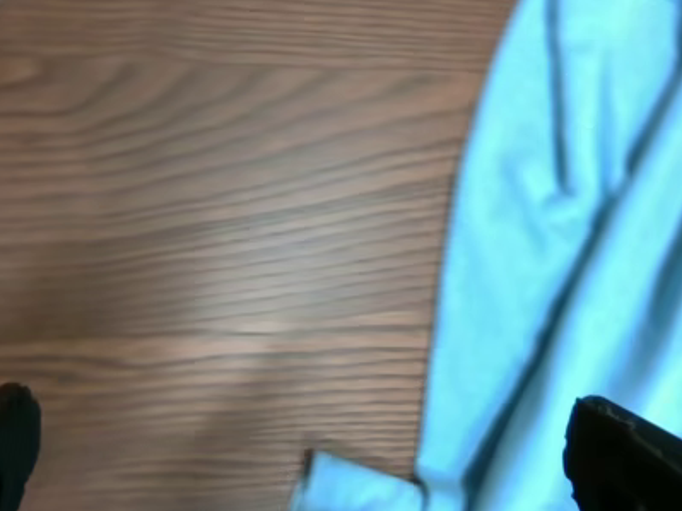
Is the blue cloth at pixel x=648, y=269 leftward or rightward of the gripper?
right

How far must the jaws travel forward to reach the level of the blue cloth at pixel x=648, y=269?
17.9 centimetres

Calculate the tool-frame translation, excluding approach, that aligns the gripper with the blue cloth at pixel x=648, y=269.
right by 18.0 centimetres; down by 7.9 centimetres

